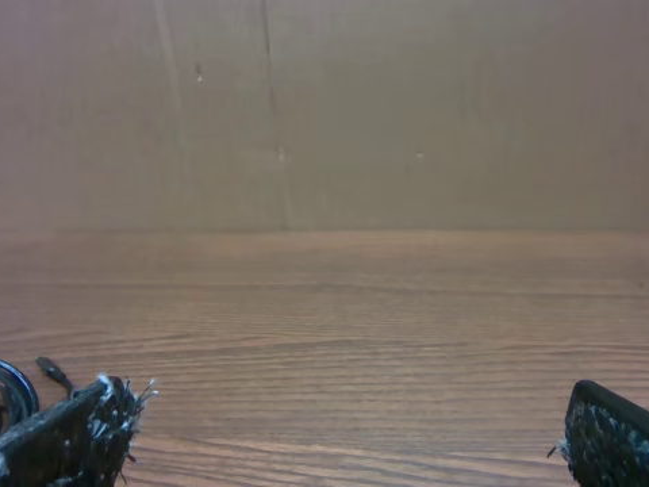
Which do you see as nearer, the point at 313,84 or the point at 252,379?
the point at 252,379

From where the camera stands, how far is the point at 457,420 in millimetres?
314

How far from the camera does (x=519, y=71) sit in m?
0.519

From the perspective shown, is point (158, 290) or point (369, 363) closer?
point (369, 363)

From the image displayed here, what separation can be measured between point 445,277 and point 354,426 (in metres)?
0.234

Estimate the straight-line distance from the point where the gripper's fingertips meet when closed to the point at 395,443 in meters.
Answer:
0.235

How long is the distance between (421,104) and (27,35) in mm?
531

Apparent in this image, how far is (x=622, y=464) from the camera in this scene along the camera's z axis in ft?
0.244

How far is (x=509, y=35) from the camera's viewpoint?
50.5 cm

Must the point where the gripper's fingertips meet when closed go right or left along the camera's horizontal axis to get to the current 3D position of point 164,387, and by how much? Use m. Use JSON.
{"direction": "left", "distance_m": 0.140}

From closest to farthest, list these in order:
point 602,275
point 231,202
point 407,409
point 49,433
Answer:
point 49,433, point 407,409, point 602,275, point 231,202

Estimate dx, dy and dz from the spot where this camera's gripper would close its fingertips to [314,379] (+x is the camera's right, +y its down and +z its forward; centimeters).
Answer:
(-1.4, 7.9, 27.2)

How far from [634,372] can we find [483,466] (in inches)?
6.47

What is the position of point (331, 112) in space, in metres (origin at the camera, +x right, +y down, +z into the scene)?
(0.011, -0.173, 0.581)

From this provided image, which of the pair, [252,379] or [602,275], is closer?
[252,379]

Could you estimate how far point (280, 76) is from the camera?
572 millimetres

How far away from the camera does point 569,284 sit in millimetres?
463

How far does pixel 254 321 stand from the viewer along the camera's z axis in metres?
0.452

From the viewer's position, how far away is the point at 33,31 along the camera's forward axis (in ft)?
1.983

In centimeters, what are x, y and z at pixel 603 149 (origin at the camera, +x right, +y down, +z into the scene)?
(36.2, -12.2, 53.9)

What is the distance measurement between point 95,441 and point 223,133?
22.67 inches

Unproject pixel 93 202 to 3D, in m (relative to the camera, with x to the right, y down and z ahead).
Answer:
(-0.355, -0.064, 0.702)

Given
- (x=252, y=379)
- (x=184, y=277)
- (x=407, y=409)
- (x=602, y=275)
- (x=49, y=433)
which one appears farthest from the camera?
(x=184, y=277)

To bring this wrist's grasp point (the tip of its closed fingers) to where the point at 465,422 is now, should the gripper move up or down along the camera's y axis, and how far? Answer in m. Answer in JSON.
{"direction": "down", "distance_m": 0.095}

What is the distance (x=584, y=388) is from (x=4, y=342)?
20.84 inches

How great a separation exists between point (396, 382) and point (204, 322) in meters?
0.210

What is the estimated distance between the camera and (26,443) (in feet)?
0.224
